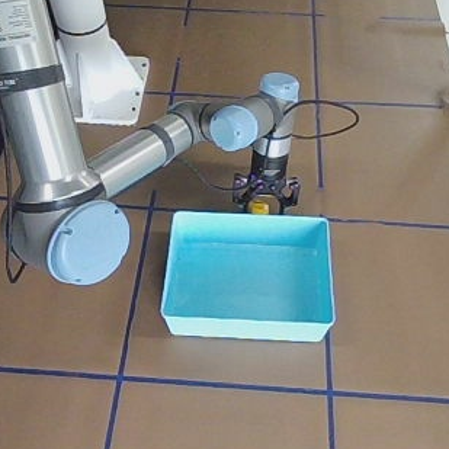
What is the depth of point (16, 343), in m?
1.063
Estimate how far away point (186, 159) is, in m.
1.334
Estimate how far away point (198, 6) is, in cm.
171.8
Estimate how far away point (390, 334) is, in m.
1.074
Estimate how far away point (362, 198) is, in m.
1.276
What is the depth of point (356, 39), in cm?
162.2
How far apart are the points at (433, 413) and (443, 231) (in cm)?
42.2
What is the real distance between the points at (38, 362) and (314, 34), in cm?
122.5
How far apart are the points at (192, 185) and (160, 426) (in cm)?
56.5
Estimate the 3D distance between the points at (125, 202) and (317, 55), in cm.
74.8
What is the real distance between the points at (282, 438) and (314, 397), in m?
0.098
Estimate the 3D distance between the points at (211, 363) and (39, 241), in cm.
47.0
